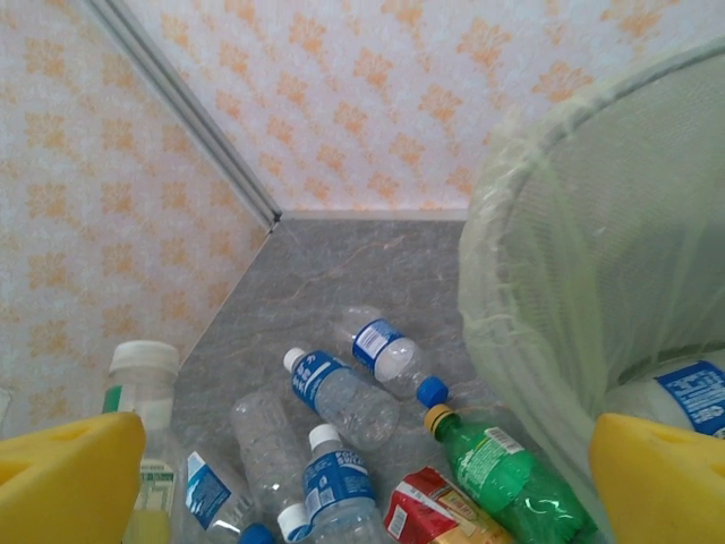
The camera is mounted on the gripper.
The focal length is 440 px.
(1) How far should the jaws open to grab the labelled bottle at 360,410?
a) 2.3 in
b) 4.0 in
Solution: a
(2) Say the depth of the labelled bottle at 360,410.
a) 17.1 in
b) 28.1 in
c) 6.3 in
d) 10.4 in
Solution: a
(3) Which has the larger depth value, the green bottle at 502,476 or the blue label at 335,476?
a) the blue label
b) the green bottle
Solution: a
